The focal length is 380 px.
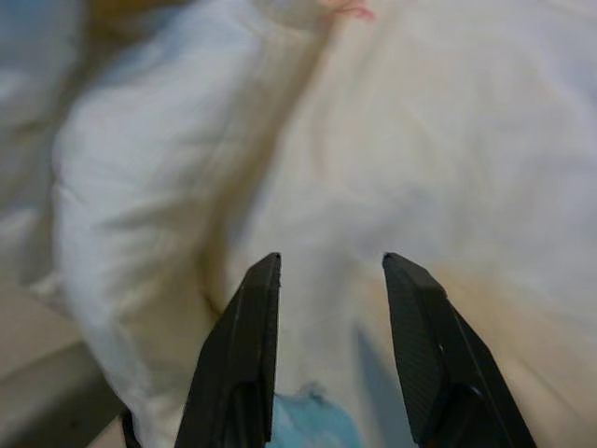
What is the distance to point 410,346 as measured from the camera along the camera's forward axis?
0.291 feet

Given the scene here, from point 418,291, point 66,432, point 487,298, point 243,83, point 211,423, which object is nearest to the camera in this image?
point 211,423

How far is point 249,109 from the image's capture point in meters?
0.179

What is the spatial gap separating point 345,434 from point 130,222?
12.2cm

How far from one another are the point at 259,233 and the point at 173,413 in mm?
87

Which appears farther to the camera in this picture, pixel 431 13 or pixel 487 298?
pixel 431 13

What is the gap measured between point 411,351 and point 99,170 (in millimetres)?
142

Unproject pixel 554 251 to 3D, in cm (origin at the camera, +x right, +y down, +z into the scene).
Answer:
(8.1, 1.0, 12.0)

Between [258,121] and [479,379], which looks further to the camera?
[258,121]

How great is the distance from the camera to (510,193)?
0.432ft

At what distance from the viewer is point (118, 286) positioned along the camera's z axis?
0.148m

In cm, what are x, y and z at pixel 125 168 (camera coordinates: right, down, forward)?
(-7.4, -2.1, 16.0)

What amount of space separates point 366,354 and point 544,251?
0.073 metres

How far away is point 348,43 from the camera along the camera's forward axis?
19.9 cm

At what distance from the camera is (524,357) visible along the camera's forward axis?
0.358 ft

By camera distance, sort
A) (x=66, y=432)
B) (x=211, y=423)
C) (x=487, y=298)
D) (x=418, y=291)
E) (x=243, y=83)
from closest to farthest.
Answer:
(x=211, y=423) < (x=418, y=291) < (x=487, y=298) < (x=243, y=83) < (x=66, y=432)

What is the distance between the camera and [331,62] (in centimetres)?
19.5

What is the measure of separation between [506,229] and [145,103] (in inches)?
6.08

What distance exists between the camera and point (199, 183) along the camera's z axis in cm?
16.8

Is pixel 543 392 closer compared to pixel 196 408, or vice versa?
pixel 196 408

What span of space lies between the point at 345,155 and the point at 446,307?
9.4 cm

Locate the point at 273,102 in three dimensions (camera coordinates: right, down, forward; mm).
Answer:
(-13, -59, 191)

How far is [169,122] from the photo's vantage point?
6.45 inches
